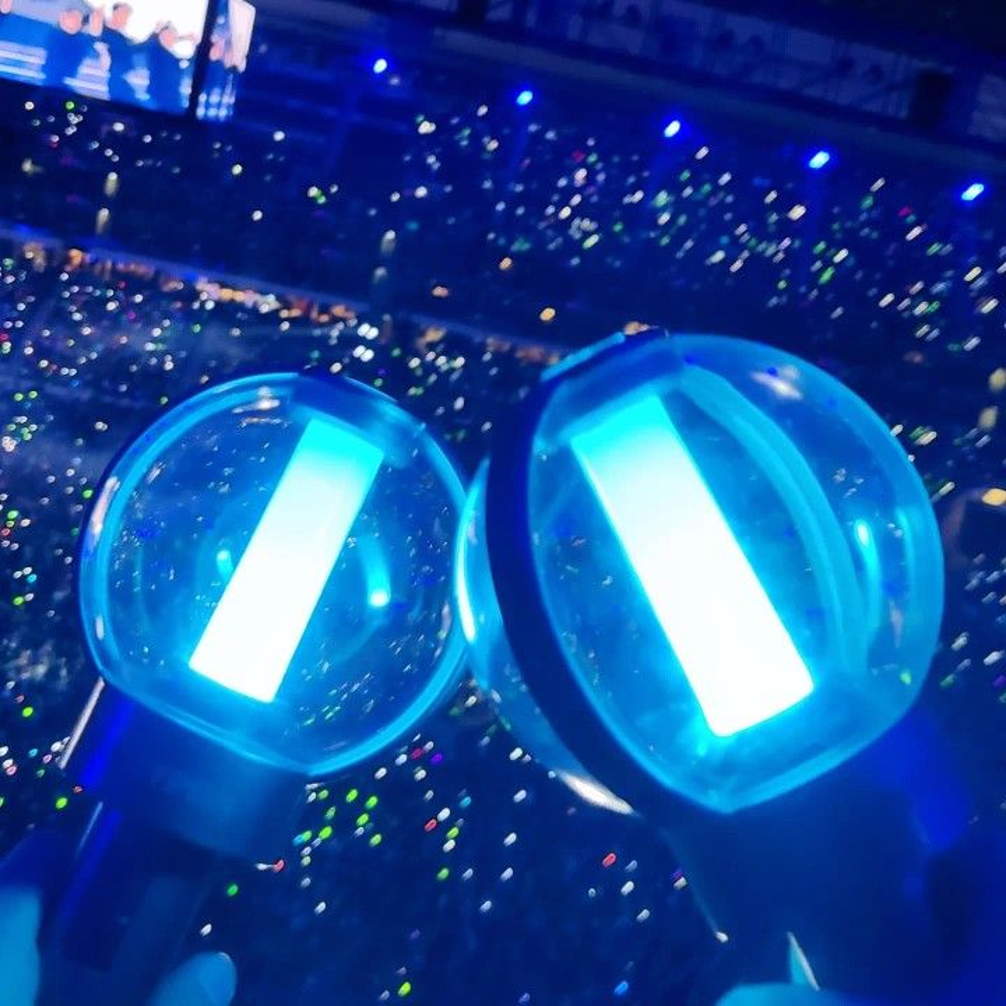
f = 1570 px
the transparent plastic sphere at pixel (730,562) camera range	0.32 metres
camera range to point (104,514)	0.34 metres
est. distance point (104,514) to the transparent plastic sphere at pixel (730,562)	0.14 metres
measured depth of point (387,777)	0.41 metres
